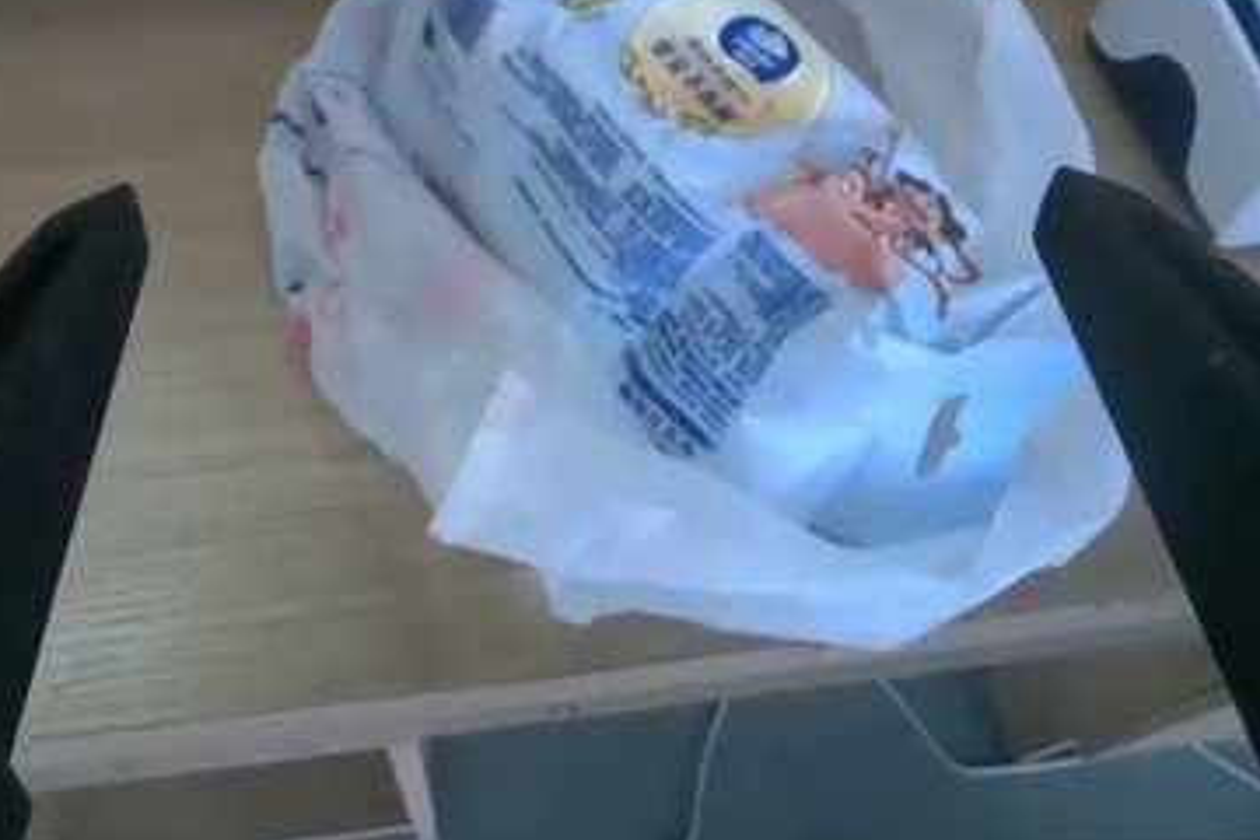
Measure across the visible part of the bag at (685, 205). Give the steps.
Actual size ≈ 23.1 cm
Endpoints: (312, 361), (1049, 55)
Apparent size = √((1049 - 312)² + (361 - 55)²) = 798 px
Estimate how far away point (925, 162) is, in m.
0.286
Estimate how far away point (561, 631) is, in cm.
32.2
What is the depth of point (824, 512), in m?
0.291
